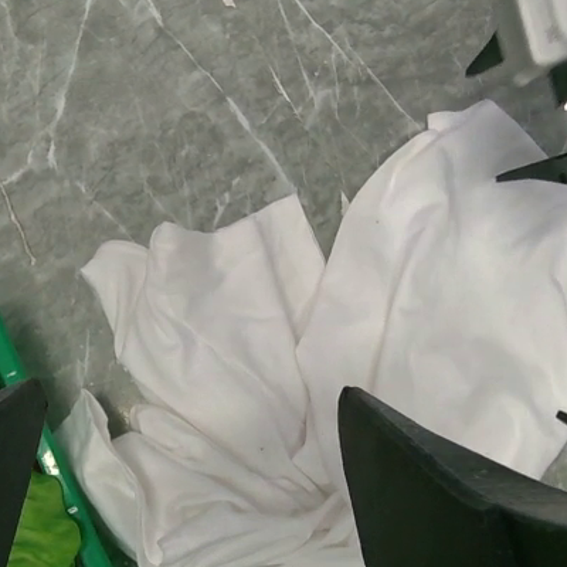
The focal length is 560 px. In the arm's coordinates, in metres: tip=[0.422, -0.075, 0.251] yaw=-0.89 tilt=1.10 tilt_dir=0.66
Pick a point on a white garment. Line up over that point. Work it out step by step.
White garment: at (472, 298)
Spot straight below the gripper: (191, 429)
Error right in the picture ≈ 0.202 m
Error up in the picture ≈ 0.097 m
Picture right, in the arm's axes = (cos(yaw), sin(yaw)) = (cos(-0.89), sin(-0.89)) = (0.629, -0.777)
Picture up, in the arm's axes = (-sin(yaw), cos(yaw)) = (0.777, 0.629)
Move = error right × picture right + error up × picture up = 0.202 × (0.629, -0.777) + 0.097 × (0.777, 0.629) = (0.202, -0.096) m
Target = tip + move = (0.422, -0.075) + (0.202, -0.096) = (0.624, -0.171) m
Distance to move = √(0.202² + (-0.096)²) = 0.224 m
Lined up to begin with (within 0.02 m)? 0.224 ≥ 0.02, so no
